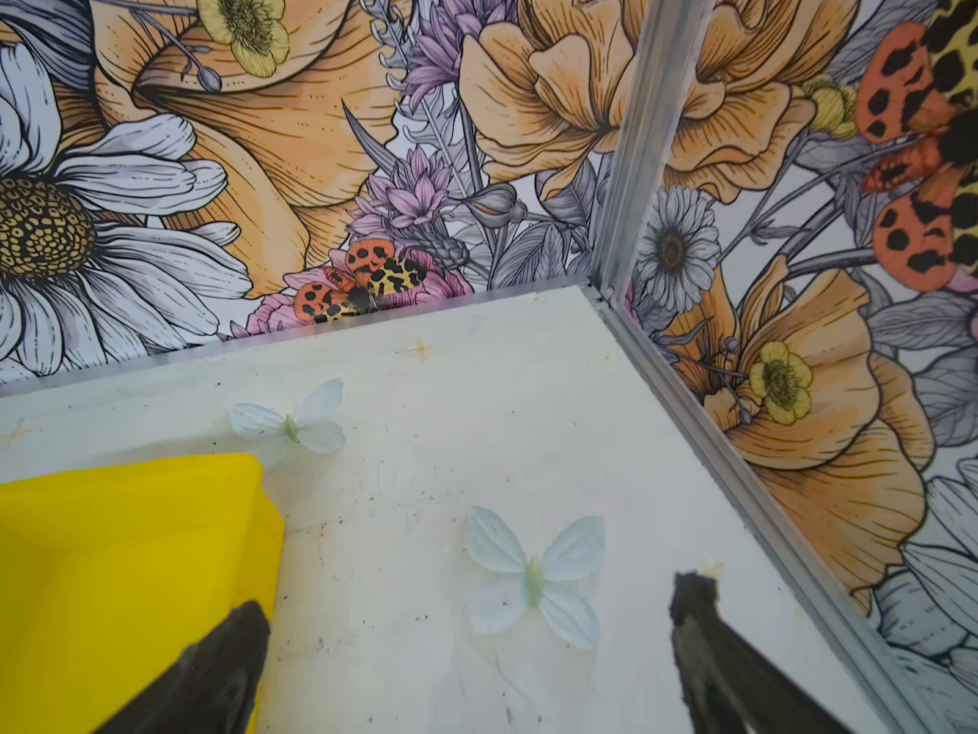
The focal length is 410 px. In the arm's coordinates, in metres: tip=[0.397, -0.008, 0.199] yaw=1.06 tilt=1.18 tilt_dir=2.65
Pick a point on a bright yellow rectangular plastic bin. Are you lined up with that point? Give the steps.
Bright yellow rectangular plastic bin: pixel (74, 574)
Spot straight below the gripper: (476, 706)
Error right in the picture ≈ -0.282 m
Error up in the picture ≈ 0.071 m
Picture right, in the arm's axes = (cos(yaw), sin(yaw)) = (cos(1.06), sin(1.06)) = (0.489, 0.872)
Picture up, in the arm's axes = (-sin(yaw), cos(yaw)) = (-0.872, 0.489)
Move = error right · picture right + error up · picture up = -0.282 · (0.489, 0.872) + 0.071 · (-0.872, 0.489) = (-0.200, -0.211) m
Goal = tip + move = (0.397, -0.008) + (-0.200, -0.211) = (0.197, -0.219) m
Distance to move = √((-0.200)² + (-0.211)²) = 0.291 m
Lined up (within 0.02 m)? 0.291 ≥ 0.02, so no
